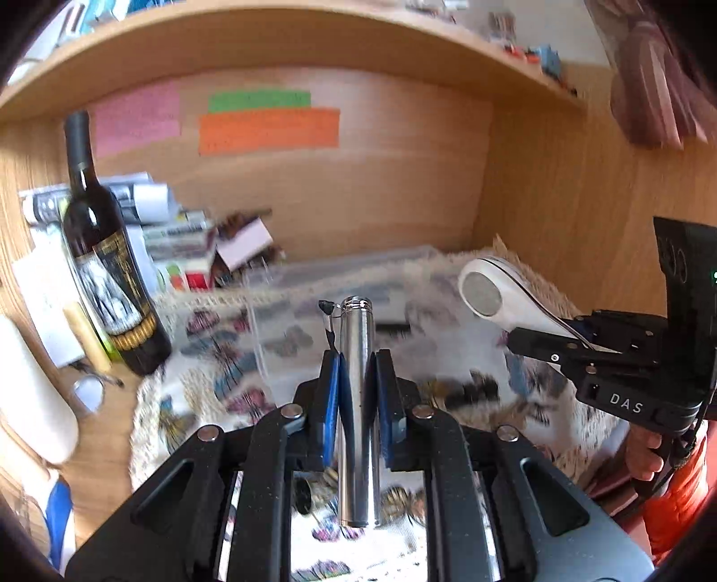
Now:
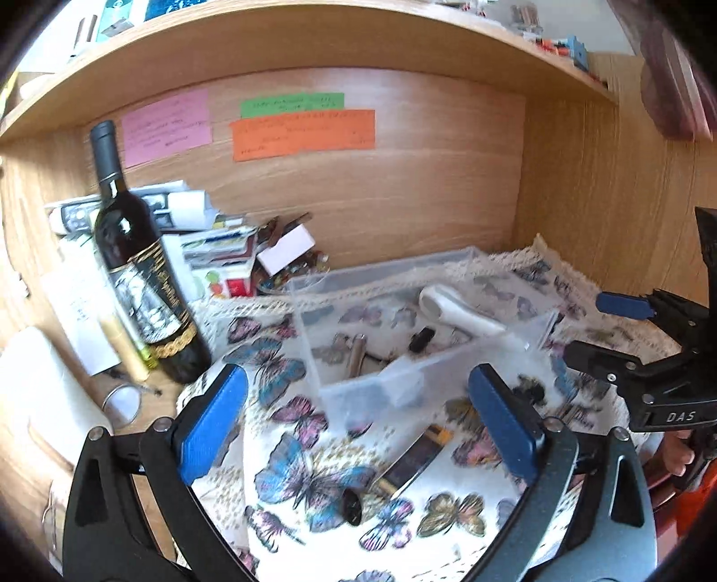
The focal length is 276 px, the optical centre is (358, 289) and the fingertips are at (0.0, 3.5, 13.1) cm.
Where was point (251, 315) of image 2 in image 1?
[209, 308]
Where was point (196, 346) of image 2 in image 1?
[156, 338]
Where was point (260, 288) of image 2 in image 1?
[218, 282]
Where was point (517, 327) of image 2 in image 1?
[472, 324]
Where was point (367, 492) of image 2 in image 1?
[316, 481]
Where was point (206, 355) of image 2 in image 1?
[166, 347]
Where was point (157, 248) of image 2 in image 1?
[122, 239]
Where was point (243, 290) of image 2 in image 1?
[203, 283]
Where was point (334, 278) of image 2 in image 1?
[290, 273]
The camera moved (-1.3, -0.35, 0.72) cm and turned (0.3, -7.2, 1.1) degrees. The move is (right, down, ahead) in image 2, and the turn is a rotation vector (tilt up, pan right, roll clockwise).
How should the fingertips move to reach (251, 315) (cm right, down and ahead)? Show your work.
Match in image 1: (209, 308)
Lens distortion: too large to triangulate
Depth ≈ 32.2 cm
Right of the camera ≈ -13.2 cm
Down from the camera ≈ 3.3 cm
Offset = (right, down, depth) - fingertips = (-13.2, 3.3, 32.2) - (0.0, 3.5, 13.1) = (-13.2, -0.2, 19.1) cm
Between the fingers? no
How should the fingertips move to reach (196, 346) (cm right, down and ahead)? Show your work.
Match in image 1: (156, 338)
Lens distortion: too large to triangulate
Depth ≈ 26.1 cm
Right of the camera ≈ -17.9 cm
Down from the camera ≈ 6.3 cm
Offset = (right, down, depth) - fingertips = (-17.9, 6.3, 26.1) - (0.0, 3.5, 13.1) = (-17.9, 2.8, 13.0) cm
Between the fingers? no
